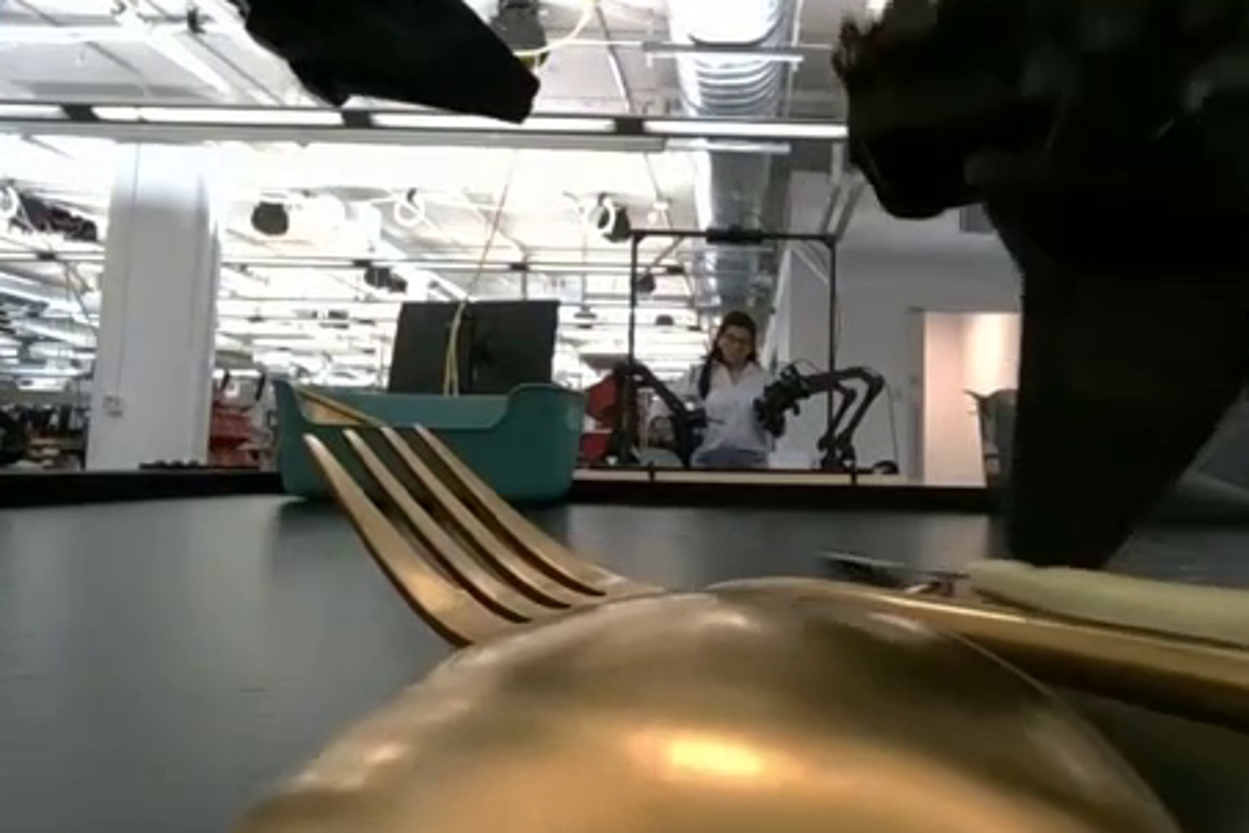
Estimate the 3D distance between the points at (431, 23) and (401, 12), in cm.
1.0
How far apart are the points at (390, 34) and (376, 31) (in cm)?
0.5
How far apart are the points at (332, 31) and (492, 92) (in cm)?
5.6
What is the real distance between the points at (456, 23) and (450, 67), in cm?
1.6
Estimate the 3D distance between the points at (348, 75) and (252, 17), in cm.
3.7
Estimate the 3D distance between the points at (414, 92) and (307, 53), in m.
0.050
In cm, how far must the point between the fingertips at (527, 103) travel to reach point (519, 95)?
2.0
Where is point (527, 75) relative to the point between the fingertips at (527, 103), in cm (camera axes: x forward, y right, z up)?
-1.9, 0.5, 0.5
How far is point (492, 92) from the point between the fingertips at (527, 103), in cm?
2.6
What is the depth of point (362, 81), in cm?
35.8
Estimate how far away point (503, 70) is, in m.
0.335
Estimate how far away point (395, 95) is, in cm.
36.3
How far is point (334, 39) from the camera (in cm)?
30.4
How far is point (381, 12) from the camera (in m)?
0.315
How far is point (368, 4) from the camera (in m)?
0.313
